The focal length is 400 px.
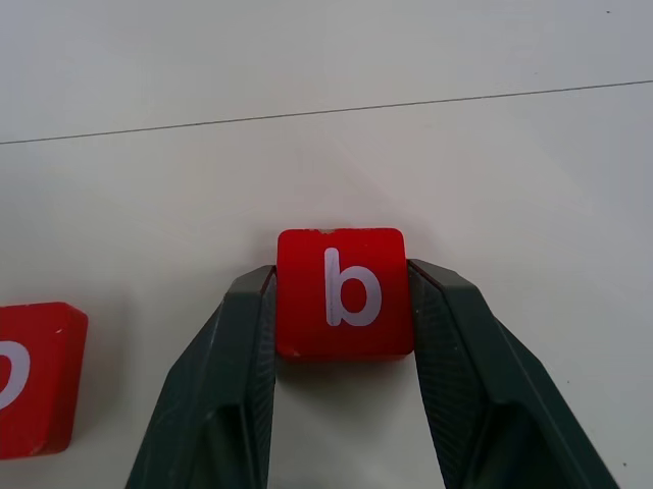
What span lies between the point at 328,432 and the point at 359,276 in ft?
0.127

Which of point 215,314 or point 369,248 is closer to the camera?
point 215,314

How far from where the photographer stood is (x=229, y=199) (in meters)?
0.129

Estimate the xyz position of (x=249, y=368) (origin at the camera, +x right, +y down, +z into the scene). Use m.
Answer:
(-0.011, 0.019, 0.061)

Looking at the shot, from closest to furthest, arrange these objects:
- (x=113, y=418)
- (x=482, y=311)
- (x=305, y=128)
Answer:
(x=482, y=311) < (x=113, y=418) < (x=305, y=128)

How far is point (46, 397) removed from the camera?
8.8cm

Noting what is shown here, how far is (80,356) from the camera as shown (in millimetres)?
101

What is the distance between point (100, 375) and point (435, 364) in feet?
0.269

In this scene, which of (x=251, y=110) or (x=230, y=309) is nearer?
(x=230, y=309)

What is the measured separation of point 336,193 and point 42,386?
92 mm

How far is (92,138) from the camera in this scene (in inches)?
5.59

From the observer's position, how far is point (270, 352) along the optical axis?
0.079 m

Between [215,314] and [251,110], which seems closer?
[215,314]

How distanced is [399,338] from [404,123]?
8.5 cm

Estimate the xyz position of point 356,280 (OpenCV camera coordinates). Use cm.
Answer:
(0.8, 0.9, 9.5)

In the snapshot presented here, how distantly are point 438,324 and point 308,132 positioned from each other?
0.091 metres

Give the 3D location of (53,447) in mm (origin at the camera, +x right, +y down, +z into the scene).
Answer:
(-58, 45, 87)

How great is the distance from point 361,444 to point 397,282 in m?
0.039

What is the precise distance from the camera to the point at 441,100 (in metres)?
0.150

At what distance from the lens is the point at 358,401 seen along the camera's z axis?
0.333 ft

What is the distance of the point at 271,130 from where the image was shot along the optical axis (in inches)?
5.63

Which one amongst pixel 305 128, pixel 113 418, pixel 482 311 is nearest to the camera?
pixel 482 311

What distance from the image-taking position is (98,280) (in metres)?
0.113
